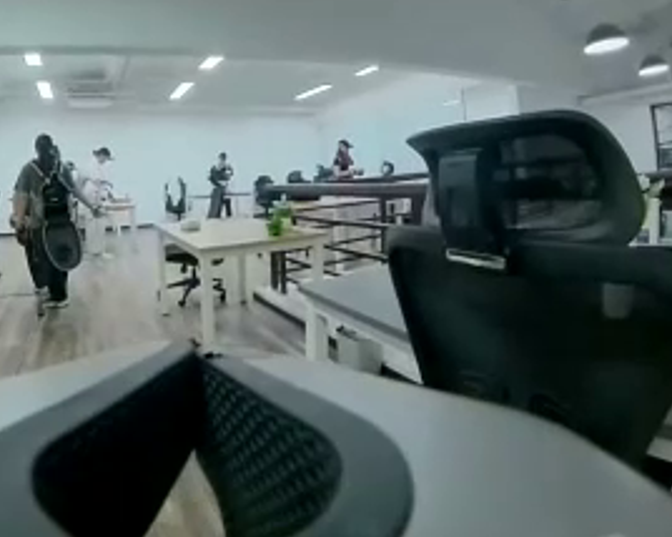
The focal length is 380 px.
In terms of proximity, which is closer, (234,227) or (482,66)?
(234,227)

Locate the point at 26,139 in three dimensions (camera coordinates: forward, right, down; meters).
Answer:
(3.628, -4.018, -1.529)

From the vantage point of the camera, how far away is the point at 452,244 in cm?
52.9

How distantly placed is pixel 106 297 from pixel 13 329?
987 mm

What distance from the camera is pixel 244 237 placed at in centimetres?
211.8

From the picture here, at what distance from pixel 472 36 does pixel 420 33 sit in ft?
2.648

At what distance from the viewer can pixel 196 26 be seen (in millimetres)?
2246

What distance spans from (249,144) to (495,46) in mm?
3275

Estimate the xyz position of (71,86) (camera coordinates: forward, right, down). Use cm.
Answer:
(369.9, -340.0, -229.6)

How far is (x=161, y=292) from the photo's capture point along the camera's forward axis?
3.053m

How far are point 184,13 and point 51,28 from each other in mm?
1006

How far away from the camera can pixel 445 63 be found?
3.620m

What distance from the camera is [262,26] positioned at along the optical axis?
2527mm

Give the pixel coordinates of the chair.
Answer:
(557, 297)

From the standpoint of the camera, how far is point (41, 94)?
3514mm

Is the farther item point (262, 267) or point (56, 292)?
point (262, 267)

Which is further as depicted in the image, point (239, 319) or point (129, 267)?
point (129, 267)

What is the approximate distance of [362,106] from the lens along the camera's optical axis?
16.257 ft
